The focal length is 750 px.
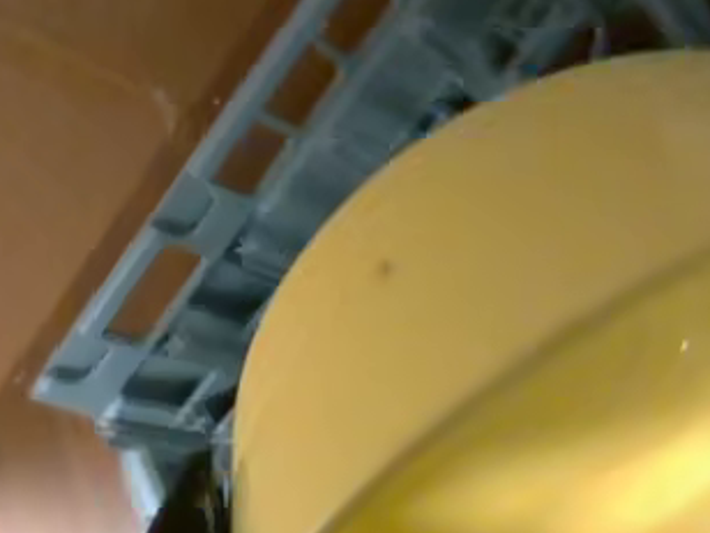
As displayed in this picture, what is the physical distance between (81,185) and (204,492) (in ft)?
1.559

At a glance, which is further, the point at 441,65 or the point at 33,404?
the point at 33,404

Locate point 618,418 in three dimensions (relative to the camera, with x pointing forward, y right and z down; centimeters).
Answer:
(14.3, 4.6, 2.7)

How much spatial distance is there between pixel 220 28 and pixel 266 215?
20.8 centimetres

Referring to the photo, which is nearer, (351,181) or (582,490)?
(582,490)

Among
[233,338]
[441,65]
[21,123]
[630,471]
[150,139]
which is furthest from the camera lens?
[150,139]

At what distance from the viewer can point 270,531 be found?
0.070m

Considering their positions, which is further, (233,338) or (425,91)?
(233,338)

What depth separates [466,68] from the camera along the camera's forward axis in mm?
333

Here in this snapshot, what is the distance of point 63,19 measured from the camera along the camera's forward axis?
0.431m

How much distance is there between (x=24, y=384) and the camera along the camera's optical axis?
0.576 m

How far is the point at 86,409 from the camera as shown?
1.176ft

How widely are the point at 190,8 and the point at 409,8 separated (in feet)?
0.700

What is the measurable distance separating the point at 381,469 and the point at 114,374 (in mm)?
317

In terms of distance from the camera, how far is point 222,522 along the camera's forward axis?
0.249 feet

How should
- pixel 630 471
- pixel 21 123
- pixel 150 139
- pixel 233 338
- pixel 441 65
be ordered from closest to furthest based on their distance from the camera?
pixel 630 471 < pixel 441 65 < pixel 233 338 < pixel 21 123 < pixel 150 139

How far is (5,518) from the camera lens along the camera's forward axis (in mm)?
535

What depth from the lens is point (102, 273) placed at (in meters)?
0.543

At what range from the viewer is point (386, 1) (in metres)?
0.321

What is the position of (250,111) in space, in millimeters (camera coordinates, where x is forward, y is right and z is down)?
(326, -47, -68)

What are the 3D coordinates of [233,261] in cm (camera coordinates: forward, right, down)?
(36.2, -6.0, -0.2)
